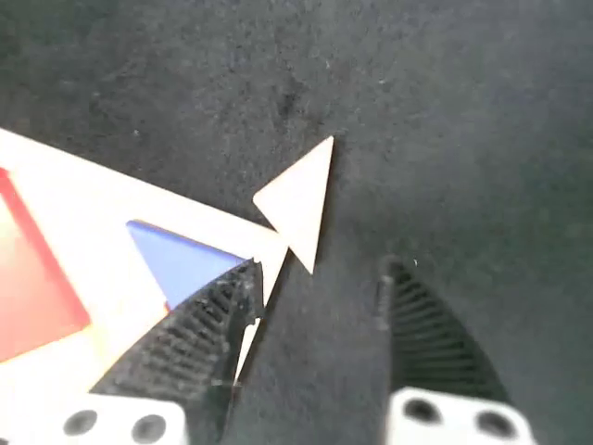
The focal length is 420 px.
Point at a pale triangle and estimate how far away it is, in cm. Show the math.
Location: (302, 200)
Edge pixels: (254, 194), (324, 205)
Size in pixels = √((324 - 254)² + (205 - 194)²) = 71 px
Real size ≈ 2.6 cm
Distance = focal length · real size / size in pixels = 420 · 2.6 / 71 = 15.4 cm
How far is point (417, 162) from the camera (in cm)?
15.2
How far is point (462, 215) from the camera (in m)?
0.16
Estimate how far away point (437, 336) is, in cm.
9.6
